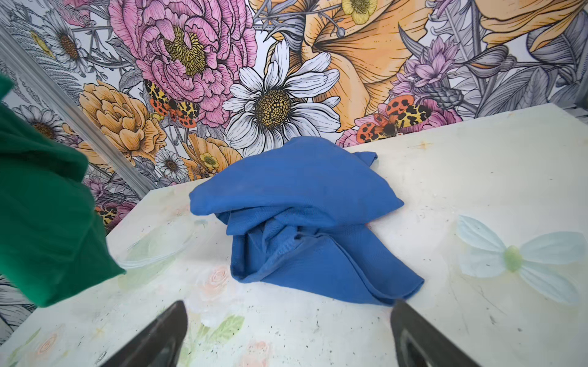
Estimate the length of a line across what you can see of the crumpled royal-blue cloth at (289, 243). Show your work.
True size ~ 26.9 cm
Opposite edges: (230, 269), (398, 197)
Size in pixels = sqrt((398 - 230)**2 + (269 - 197)**2) = 183 px
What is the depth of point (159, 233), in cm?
53.4
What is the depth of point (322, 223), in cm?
27.7
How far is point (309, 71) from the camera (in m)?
0.442
